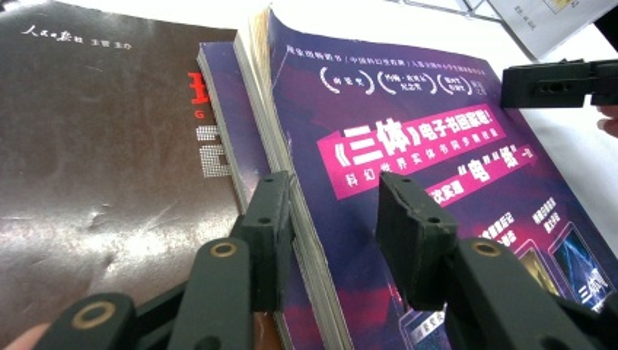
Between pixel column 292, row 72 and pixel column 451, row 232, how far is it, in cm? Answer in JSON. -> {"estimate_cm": 8.8}
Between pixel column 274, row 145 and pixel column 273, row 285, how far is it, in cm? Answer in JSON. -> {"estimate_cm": 4.8}
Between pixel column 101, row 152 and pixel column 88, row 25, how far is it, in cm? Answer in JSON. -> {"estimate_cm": 5.8}
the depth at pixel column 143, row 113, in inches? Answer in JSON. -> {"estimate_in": 4.6}
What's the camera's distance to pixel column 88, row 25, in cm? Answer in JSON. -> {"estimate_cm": 12.4}
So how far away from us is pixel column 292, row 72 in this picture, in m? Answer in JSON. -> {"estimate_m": 0.127}
